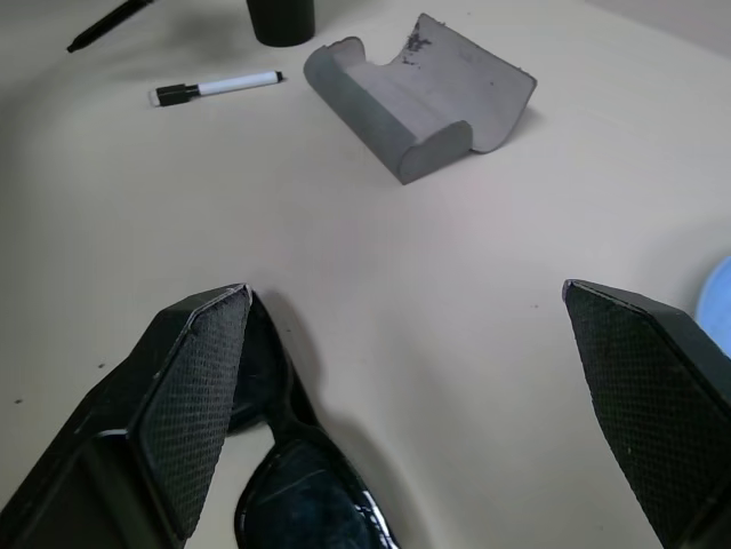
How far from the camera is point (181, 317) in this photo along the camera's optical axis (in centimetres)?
7.6

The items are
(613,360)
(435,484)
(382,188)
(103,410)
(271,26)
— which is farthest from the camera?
(271,26)

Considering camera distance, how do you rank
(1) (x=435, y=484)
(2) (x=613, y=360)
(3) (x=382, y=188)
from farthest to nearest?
(3) (x=382, y=188)
(1) (x=435, y=484)
(2) (x=613, y=360)

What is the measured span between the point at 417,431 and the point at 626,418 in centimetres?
13.0

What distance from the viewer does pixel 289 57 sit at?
0.422 m

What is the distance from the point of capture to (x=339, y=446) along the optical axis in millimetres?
196

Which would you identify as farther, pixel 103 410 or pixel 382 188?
pixel 382 188

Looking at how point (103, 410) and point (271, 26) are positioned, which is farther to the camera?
point (271, 26)

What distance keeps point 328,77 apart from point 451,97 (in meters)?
0.097

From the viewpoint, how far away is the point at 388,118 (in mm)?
302

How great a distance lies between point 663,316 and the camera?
2.87 inches

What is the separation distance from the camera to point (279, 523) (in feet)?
0.548

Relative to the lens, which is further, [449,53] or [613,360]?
[449,53]

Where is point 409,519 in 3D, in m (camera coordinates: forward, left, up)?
(0.177, -0.019, -0.097)

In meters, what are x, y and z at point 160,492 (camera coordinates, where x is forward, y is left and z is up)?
(0.061, 0.027, -0.030)

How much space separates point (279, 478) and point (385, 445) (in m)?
0.048

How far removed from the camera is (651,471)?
6.9 centimetres

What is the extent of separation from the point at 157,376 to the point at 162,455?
1.1 centimetres

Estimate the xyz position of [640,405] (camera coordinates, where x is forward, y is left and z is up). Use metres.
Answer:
(0.073, -0.045, -0.021)

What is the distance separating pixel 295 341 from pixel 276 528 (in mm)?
87

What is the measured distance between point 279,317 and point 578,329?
0.554ft

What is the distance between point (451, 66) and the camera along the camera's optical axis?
1.152 feet

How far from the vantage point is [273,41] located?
426 millimetres
